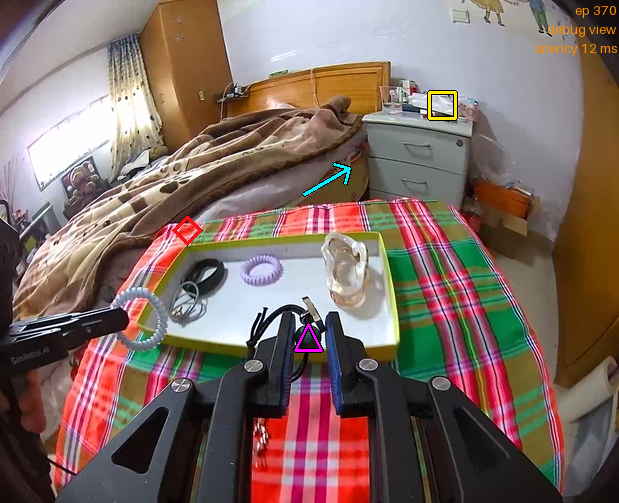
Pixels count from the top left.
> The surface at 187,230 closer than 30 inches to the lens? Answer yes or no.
yes
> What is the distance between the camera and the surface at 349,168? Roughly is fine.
That's 33 inches.
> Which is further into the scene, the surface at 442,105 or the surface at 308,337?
The surface at 442,105 is the farther one.
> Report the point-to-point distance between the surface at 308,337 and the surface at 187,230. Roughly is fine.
Best guess: 16 inches.
